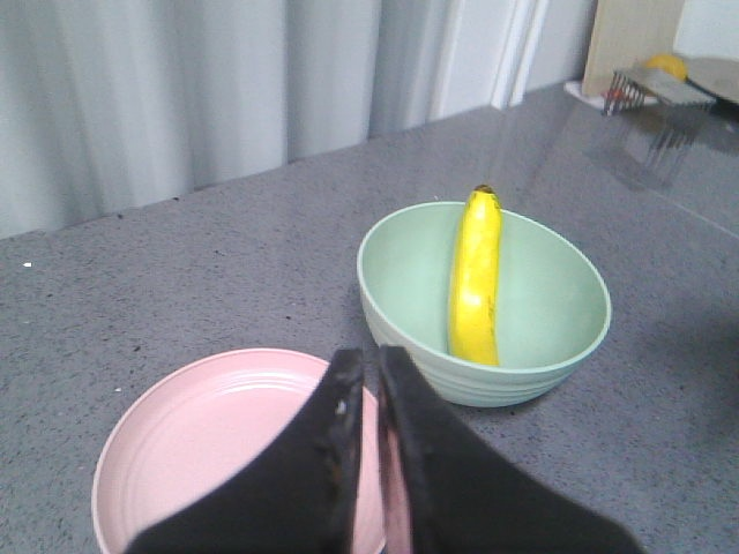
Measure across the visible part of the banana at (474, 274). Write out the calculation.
Real span ≈ 3.8 cm
Endpoints: (450, 274), (496, 275)
Span in pixels = √((496 - 450)² + (275 - 274)²) = 46 px
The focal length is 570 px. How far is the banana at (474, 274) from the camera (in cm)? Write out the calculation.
Depth = focal length × real span / span in pixels = 570 × 3.8 / 46 = 47.1 cm
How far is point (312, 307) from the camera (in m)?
0.529
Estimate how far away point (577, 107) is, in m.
0.974
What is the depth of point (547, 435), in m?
0.454
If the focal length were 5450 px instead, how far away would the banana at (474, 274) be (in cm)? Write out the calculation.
Depth = focal length × real span / span in pixels = 5450 × 3.8 / 46 = 450.2 cm
